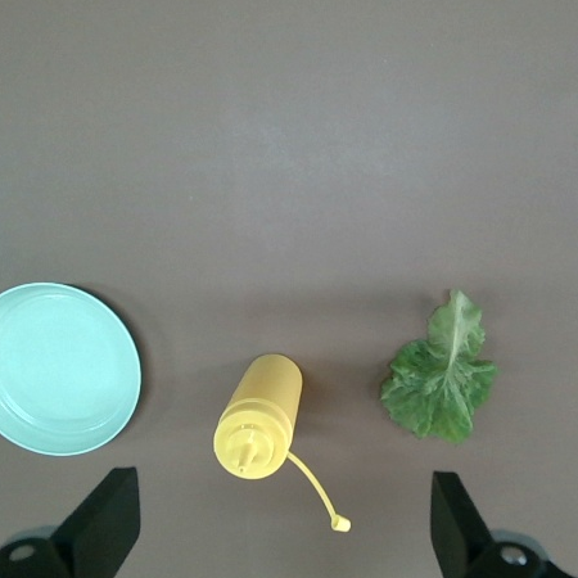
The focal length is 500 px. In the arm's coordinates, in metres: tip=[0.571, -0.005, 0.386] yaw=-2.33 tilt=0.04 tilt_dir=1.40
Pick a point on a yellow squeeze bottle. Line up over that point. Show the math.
Yellow squeeze bottle: pixel (256, 427)
Going straight down, the gripper lands at: (322, 305)
Offset right in the picture ~ -0.050 m
Offset up in the picture ~ -0.072 m
Picture right, in the arm's axes = (cos(yaw), sin(yaw)) = (cos(-2.33), sin(-2.33)) = (-0.688, -0.725)
Picture up, in the arm's axes = (-sin(yaw), cos(yaw)) = (0.725, -0.688)
Move = offset right * picture right + offset up * picture up = -0.050 * (-0.688, -0.725) + (-0.072) * (0.725, -0.688) = (-0.018, 0.086) m
Goal = tip + move = (0.571, -0.005) + (-0.018, 0.086) = (0.553, 0.081) m
Distance to move = sqrt((-0.018)**2 + 0.086**2) = 0.088 m
Lined up before moving (within 0.02 m)? 0.088 >= 0.02, so no
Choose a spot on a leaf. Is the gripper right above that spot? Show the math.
Leaf: pixel (436, 388)
Going straight down, the gripper lands at: (322, 305)
Offset right in the picture ~ 0.123 m
Offset up in the picture ~ -0.090 m
Picture right, in the arm's axes = (cos(yaw), sin(yaw)) = (cos(-2.33), sin(-2.33)) = (-0.688, -0.725)
Picture up, in the arm's axes = (-sin(yaw), cos(yaw)) = (0.725, -0.688)
Move = offset right * picture right + offset up * picture up = 0.123 * (-0.688, -0.725) + (-0.090) * (0.725, -0.688) = (-0.150, -0.027) m
Goal = tip + move = (0.571, -0.005) + (-0.150, -0.027) = (0.421, -0.032) m
Distance to move = sqrt((-0.150)**2 + (-0.027)**2) = 0.152 m
Lined up (within 0.02 m)? 0.152 >= 0.02, so no
